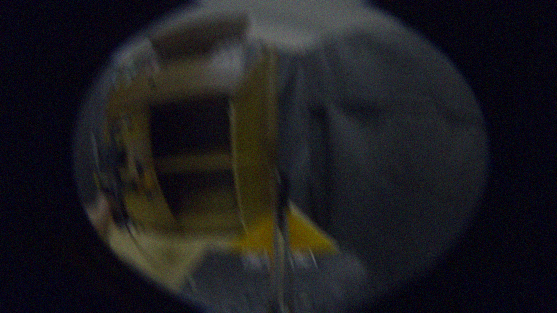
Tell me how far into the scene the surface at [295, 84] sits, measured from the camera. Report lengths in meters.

1.052 m

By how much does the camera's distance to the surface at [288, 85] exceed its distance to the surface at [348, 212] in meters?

0.355 m

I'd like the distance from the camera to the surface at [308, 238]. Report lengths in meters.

0.088 m

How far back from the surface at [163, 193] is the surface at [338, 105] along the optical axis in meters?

0.342 m

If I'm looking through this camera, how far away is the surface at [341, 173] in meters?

0.723 m

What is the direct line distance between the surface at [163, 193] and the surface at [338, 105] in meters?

0.931 m

